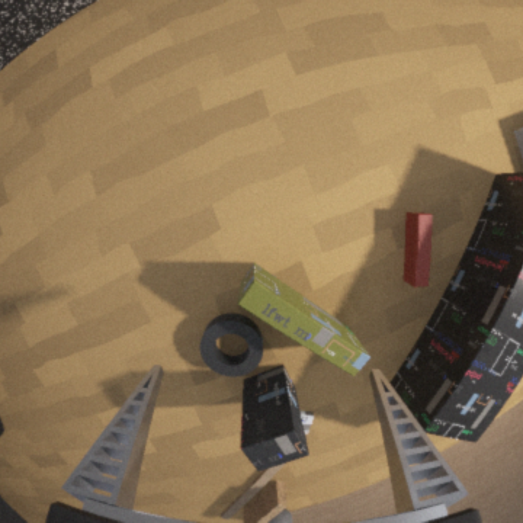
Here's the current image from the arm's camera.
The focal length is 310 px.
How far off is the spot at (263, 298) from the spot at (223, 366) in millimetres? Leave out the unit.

98

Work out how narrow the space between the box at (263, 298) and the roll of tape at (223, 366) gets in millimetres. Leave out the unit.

25

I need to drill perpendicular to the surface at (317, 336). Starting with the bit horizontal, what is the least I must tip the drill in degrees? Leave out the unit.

89

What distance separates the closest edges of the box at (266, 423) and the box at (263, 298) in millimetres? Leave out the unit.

46

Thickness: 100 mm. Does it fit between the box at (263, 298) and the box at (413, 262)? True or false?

False.

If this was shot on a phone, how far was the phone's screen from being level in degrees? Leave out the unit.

11

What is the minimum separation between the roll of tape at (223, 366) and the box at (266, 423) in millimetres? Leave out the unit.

15

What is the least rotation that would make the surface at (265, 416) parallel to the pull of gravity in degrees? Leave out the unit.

0

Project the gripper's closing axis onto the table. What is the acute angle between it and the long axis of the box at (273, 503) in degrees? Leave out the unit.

60

